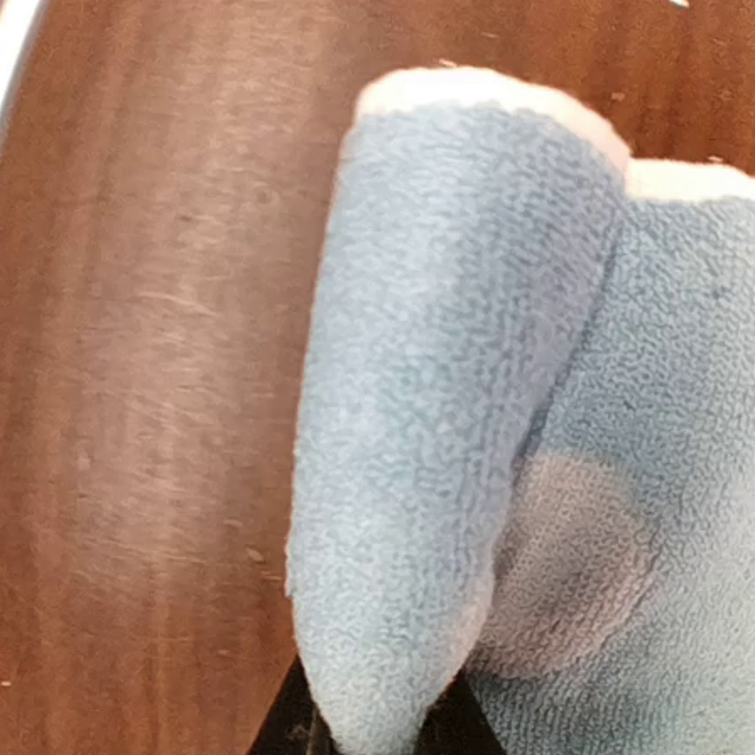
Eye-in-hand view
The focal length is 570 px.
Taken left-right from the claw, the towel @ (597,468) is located 4 cm right.
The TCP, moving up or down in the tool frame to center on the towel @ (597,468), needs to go 3 cm up.
